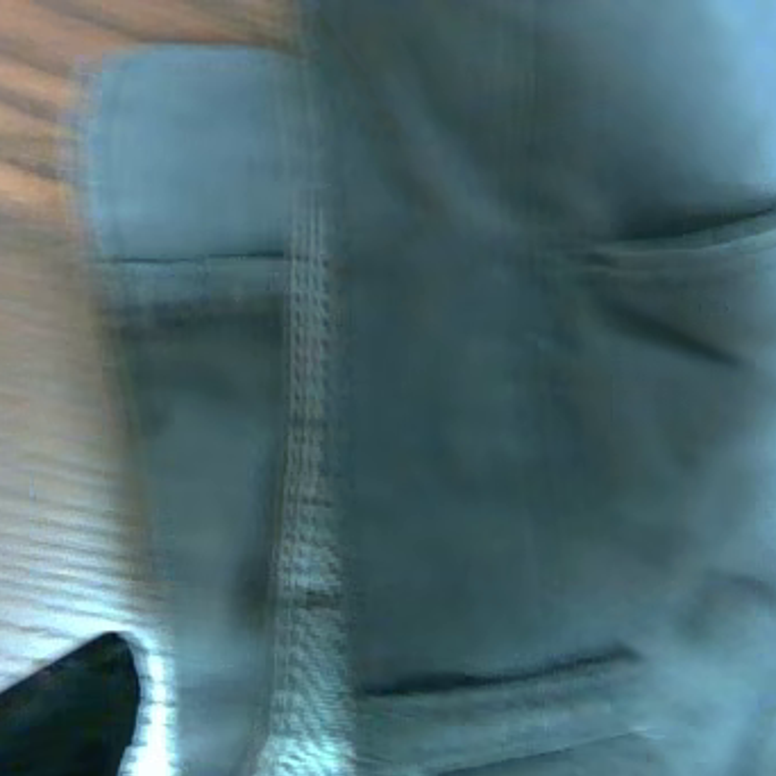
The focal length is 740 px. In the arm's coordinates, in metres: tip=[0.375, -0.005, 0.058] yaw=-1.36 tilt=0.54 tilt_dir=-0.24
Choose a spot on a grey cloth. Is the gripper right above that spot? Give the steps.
Grey cloth: pixel (761, 246)
Going straight down, the gripper lands at: (390, 574)
Error right in the picture ≈ 0.088 m
Error up in the picture ≈ 0.075 m
Picture right, in the arm's axes = (cos(yaw), sin(yaw)) = (cos(-1.36), sin(-1.36)) = (0.209, -0.978)
Picture up, in the arm's axes = (-sin(yaw), cos(yaw)) = (0.978, 0.209)
Move = error right × picture right + error up × picture up = 0.088 × (0.209, -0.978) + 0.075 × (0.978, 0.209) = (0.092, -0.070) m
Goal = tip + move = (0.375, -0.005) + (0.092, -0.070) = (0.467, -0.075) m
Length of the move = √(0.092² + (-0.070)²) = 0.116 m
Lined up (within 0.02 m)? 0.116 ≥ 0.02, so no
